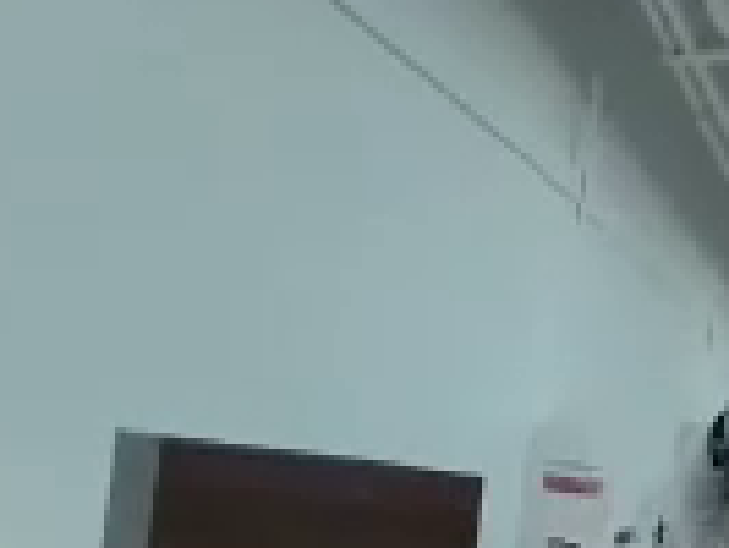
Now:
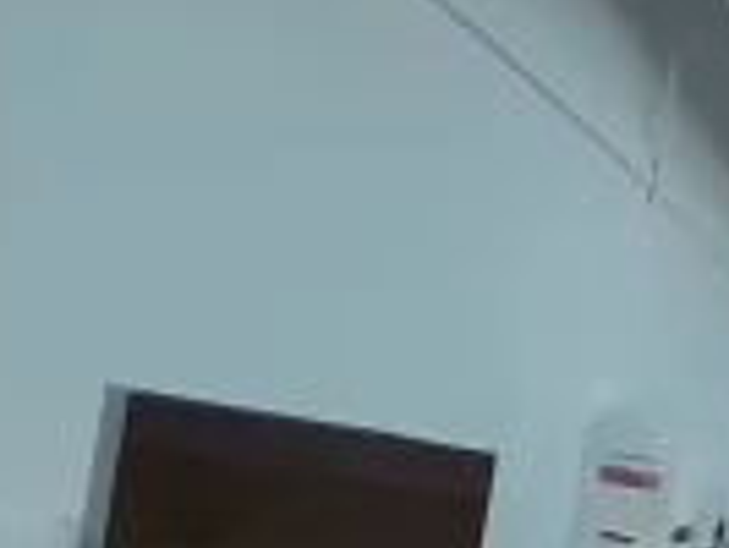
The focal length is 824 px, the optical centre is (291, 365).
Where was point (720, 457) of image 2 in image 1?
[657, 461]
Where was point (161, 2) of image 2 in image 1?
[110, 44]
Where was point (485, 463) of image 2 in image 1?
[472, 484]
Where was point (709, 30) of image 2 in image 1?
[629, 48]
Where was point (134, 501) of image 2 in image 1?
[165, 536]
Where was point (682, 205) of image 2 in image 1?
[609, 219]
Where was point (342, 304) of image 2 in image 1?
[292, 331]
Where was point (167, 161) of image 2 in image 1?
[120, 200]
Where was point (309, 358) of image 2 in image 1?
[263, 386]
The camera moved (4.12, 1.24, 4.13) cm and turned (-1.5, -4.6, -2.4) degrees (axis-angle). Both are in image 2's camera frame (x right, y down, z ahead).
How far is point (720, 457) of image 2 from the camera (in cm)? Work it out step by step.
In image 1: (657, 461)
Lens distortion: too large to triangulate
Depth by eye ≈ 355.8 cm
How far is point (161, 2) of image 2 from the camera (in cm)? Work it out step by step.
In image 1: (110, 44)
Lens distortion: too large to triangulate
Depth by eye ≈ 130.7 cm
